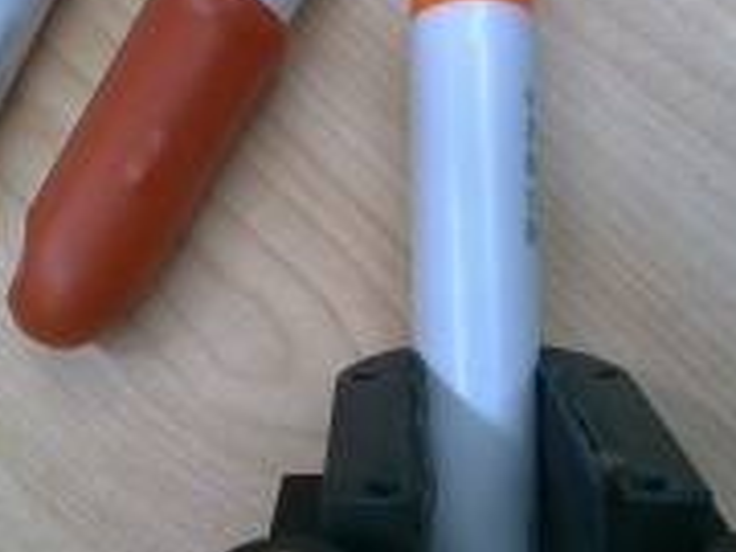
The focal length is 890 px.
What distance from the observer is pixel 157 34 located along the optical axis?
10.4 cm

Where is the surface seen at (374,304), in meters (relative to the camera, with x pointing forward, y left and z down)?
(0.113, -0.001, 0.004)

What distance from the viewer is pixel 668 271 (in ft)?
0.360

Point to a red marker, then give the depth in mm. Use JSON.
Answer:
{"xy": [153, 157], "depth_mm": 103}

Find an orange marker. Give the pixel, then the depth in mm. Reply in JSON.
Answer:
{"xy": [476, 280], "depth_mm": 84}

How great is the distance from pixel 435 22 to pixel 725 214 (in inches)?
1.85

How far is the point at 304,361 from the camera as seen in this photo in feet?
0.369

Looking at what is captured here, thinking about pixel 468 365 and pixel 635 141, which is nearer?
pixel 468 365

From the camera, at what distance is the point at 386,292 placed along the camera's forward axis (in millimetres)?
113

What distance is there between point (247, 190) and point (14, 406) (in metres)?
0.041

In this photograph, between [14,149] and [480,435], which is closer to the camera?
[480,435]

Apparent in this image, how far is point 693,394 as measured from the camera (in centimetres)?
10.7

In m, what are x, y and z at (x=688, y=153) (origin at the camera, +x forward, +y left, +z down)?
(0.111, -0.040, -0.015)

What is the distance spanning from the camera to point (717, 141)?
0.365 feet

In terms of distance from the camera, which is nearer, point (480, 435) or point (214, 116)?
point (480, 435)

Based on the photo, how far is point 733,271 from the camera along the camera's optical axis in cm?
10.9

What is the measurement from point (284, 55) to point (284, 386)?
0.133ft

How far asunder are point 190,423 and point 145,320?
14 millimetres

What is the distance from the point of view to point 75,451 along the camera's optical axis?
114 mm
